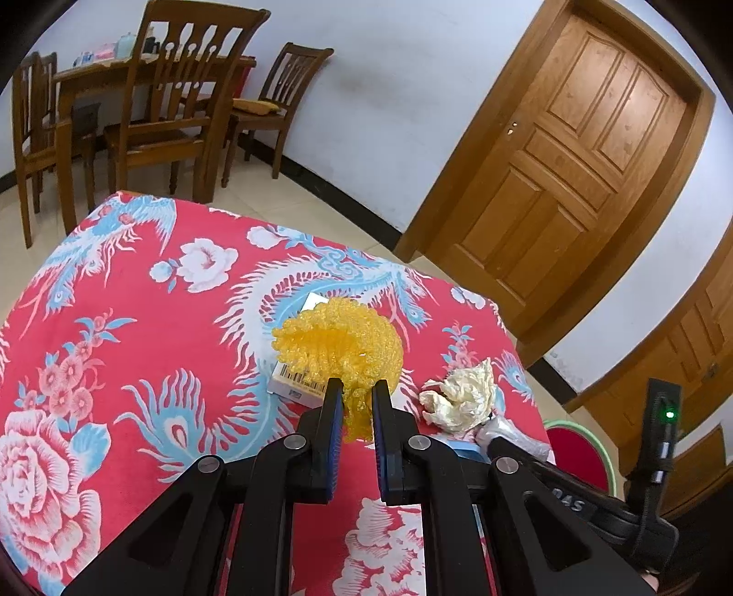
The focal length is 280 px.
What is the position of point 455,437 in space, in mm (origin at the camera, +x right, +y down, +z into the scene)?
(81, 104, 215)

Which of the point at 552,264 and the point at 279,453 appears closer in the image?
the point at 279,453

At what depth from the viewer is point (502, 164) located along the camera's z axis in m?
1.169

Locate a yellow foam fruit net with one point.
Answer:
(341, 342)

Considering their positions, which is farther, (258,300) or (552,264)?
(552,264)

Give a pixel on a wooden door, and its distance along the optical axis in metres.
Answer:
[572,161], 0.941 metres

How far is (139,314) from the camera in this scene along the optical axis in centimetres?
16.9

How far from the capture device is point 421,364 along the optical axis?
25.8cm

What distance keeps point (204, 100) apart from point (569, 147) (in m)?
1.640

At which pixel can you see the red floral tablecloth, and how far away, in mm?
(137, 330), 160 mm

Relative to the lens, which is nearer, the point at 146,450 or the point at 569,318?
the point at 146,450

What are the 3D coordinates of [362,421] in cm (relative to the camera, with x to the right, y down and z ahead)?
(0.1, 4.6, 11.6)

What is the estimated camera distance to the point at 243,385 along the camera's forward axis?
176mm

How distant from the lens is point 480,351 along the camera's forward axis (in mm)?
313

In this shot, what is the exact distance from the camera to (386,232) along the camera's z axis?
59.07 inches

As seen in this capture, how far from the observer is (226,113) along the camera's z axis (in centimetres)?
86.8

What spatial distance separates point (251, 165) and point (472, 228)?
147.2cm

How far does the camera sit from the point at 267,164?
1732mm

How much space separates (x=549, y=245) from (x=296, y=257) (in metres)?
1.417

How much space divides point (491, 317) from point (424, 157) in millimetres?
1130
